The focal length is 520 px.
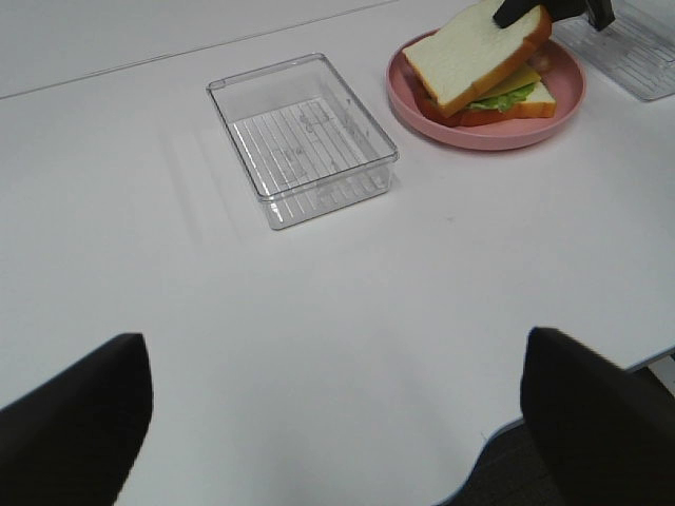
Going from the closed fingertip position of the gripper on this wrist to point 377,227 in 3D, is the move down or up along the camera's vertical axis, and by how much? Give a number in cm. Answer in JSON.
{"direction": "up", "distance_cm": 3.4}

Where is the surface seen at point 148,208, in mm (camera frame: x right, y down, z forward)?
(-179, -21, 500)

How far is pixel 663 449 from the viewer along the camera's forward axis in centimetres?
7.4

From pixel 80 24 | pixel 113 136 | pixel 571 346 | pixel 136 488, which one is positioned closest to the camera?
pixel 571 346

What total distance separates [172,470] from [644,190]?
460mm

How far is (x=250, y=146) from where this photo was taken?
1.818 ft

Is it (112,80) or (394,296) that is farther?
(112,80)

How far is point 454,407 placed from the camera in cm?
36.0

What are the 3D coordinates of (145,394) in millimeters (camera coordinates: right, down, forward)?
(-42, 37, 117)

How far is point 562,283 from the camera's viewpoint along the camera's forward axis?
42.2 centimetres

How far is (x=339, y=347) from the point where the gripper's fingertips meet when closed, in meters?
0.279

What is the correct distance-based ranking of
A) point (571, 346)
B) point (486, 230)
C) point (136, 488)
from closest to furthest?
1. point (571, 346)
2. point (136, 488)
3. point (486, 230)

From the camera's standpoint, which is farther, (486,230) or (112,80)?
(112,80)

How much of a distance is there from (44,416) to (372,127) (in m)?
0.443

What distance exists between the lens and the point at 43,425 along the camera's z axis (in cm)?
8.0

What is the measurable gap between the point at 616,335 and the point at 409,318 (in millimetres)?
152

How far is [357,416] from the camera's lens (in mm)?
359

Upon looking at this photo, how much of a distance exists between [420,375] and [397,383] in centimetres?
1.8

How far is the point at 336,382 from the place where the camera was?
14.78 inches

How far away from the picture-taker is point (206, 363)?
391 mm

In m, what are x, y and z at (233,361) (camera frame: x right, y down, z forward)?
(-0.076, 0.098, 0.390)

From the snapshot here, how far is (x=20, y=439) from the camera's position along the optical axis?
7.5 cm

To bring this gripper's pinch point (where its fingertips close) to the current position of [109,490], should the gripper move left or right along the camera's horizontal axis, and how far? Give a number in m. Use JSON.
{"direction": "left", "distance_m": 0.043}

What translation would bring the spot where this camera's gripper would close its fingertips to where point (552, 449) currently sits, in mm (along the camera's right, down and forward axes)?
(45, 14, -12)

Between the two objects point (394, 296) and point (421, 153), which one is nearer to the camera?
point (394, 296)

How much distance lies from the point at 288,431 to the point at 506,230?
25.2cm

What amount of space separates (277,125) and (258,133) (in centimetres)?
2.3
